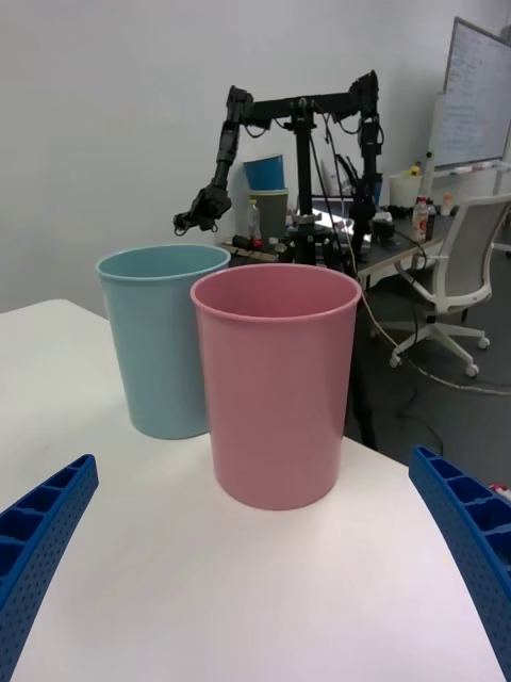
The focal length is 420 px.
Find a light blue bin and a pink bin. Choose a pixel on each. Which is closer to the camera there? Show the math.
Light blue bin: at (160, 342), depth ≈ 48.2 cm
Pink bin: at (279, 393), depth ≈ 36.8 cm
Compare the depths: 36.8 < 48.2
Closer: pink bin
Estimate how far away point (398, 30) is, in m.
2.711
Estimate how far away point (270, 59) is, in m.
2.007
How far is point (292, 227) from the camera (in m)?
1.020
